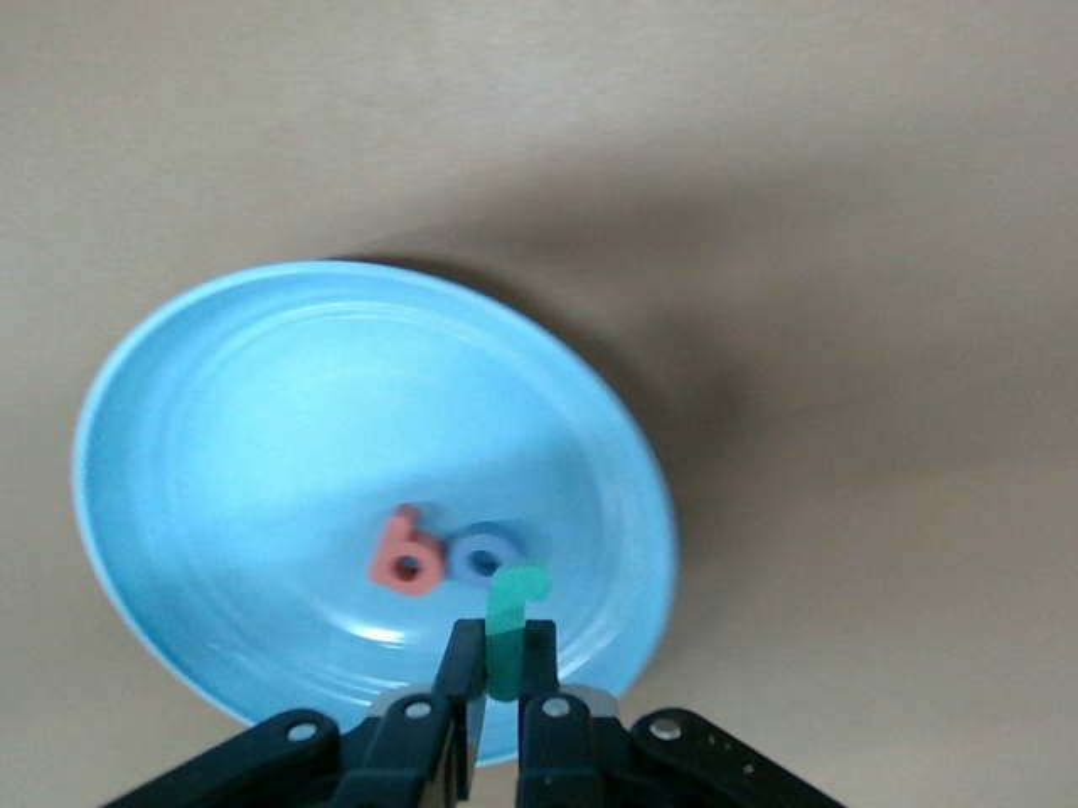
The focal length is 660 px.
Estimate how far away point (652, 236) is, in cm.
19.3
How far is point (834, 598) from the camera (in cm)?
23.8
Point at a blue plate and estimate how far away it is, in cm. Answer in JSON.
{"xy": [297, 399], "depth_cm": 21.5}
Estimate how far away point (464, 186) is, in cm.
19.1
